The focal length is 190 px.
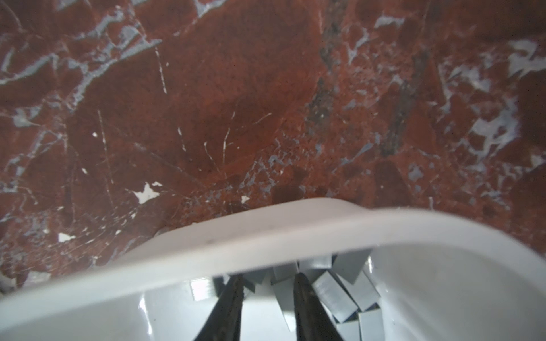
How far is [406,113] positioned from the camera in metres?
0.101

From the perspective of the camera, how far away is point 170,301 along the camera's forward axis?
0.337 feet

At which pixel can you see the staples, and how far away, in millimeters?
(330, 291), 100 millimeters

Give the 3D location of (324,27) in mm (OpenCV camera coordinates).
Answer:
(29, -67, 95)

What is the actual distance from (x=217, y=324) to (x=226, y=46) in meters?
0.110

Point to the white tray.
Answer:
[266, 236]

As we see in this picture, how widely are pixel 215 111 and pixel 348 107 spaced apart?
0.226ft

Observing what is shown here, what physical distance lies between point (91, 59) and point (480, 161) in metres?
0.207

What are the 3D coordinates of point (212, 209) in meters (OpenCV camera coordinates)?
(-0.029, 0.019, 0.103)

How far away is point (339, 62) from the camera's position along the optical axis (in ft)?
0.319

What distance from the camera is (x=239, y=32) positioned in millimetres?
95

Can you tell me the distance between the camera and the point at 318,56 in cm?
9.7

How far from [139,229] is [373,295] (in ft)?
0.422

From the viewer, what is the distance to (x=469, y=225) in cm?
3.8

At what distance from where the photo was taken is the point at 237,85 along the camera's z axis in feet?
0.319

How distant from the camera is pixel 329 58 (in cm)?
9.7
